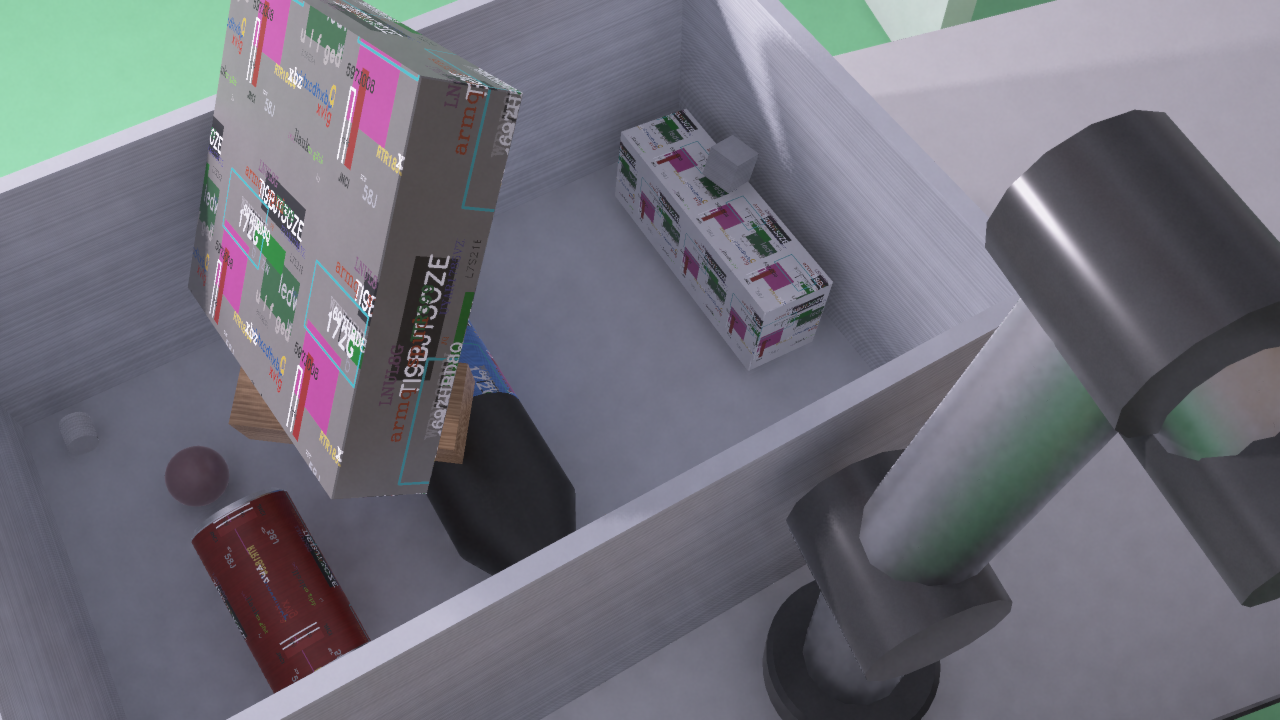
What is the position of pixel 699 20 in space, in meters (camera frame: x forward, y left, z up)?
(0.902, -0.045, 0.259)

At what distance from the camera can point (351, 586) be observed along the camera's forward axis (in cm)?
81.3

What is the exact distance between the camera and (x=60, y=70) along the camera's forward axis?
235.8 centimetres

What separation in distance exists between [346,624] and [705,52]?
50.0 centimetres

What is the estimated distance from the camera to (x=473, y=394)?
795 millimetres

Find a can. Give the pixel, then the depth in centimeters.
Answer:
(278, 587), 72.7 centimeters

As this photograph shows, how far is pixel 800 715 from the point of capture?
0.73m

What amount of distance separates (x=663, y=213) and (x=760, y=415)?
176 millimetres

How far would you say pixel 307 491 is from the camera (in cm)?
85.2

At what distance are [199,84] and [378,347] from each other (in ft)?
6.54

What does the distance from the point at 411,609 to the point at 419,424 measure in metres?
0.25

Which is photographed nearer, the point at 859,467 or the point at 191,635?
the point at 859,467

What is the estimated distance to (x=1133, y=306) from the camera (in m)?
0.41

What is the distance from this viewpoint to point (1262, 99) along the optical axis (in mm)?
1063

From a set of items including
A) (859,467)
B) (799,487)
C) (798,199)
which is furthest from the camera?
(798,199)

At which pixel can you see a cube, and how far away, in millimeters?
(730, 163), 883 millimeters

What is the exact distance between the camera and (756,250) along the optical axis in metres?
0.87

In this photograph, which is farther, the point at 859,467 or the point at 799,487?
the point at 799,487

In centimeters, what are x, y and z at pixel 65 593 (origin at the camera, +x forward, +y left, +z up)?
(76.9, 37.4, -15.2)
